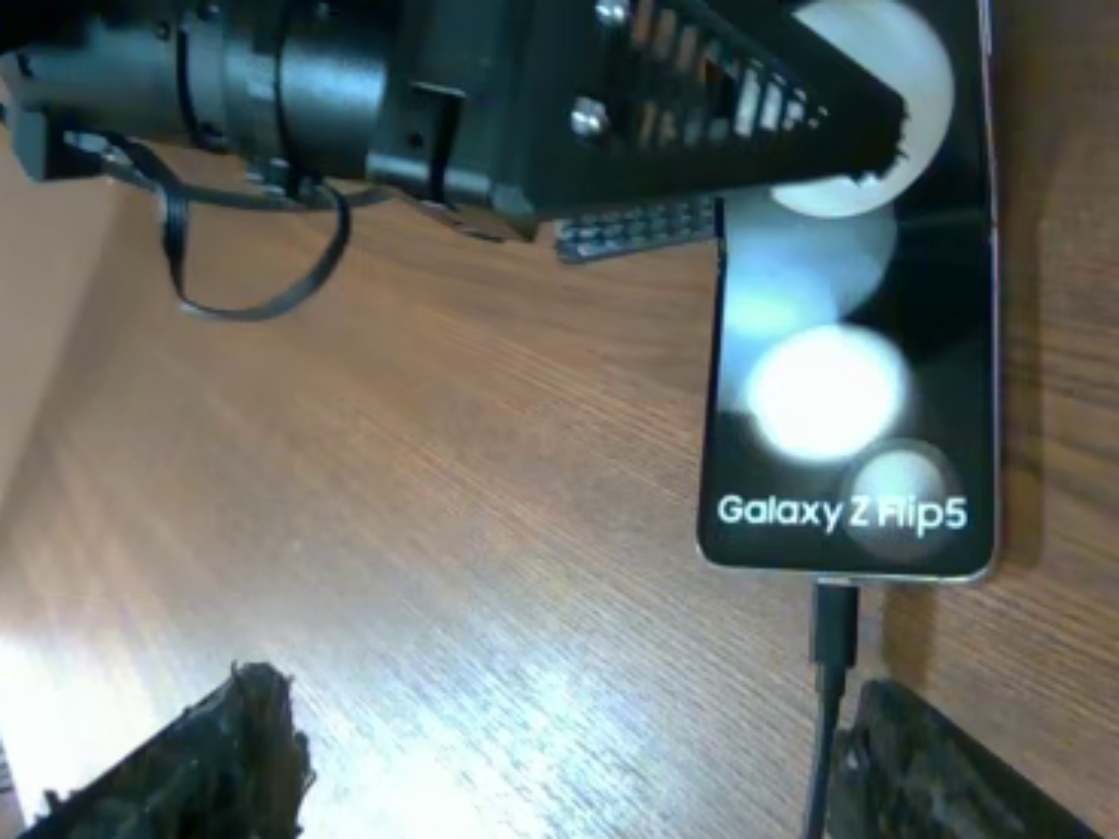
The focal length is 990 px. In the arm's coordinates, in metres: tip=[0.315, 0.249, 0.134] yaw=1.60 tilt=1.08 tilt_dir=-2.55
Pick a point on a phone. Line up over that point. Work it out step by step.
Phone: at (852, 378)
Where the gripper would land: (1112, 759)
Gap right in the image ~ -0.038 m
Gap up in the image ~ 0.087 m
Image right, in the arm's axes = (cos(yaw), sin(yaw)) = (cos(1.60), sin(1.60)) = (-0.029, 1.000)
Image up, in the arm's axes = (-sin(yaw), cos(yaw)) = (-1.000, -0.029)
Move = gap right * image right + gap up * image up = -0.038 * (-0.029, 1.000) + 0.087 * (-1.000, -0.029) = (-0.086, -0.041) m
Goal = tip + move = (0.315, 0.249) + (-0.086, -0.041) = (0.229, 0.208) m
Length of the move = sqrt((-0.086)**2 + (-0.041)**2) = 0.095 m
Already lined up (within 0.02 m)? 0.095 >= 0.02, so no
